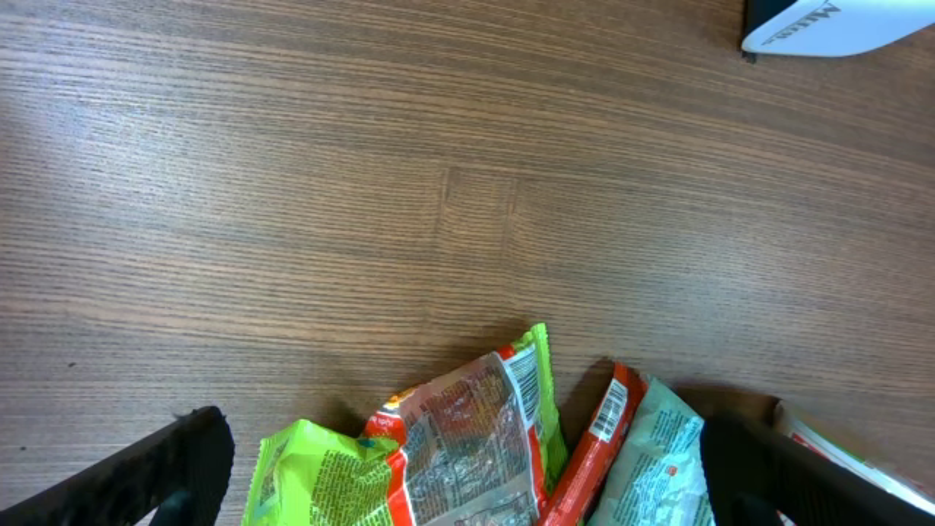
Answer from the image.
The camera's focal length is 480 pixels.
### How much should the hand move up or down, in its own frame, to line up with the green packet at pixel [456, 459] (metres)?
down 0.11

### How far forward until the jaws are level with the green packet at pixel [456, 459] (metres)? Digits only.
0.09

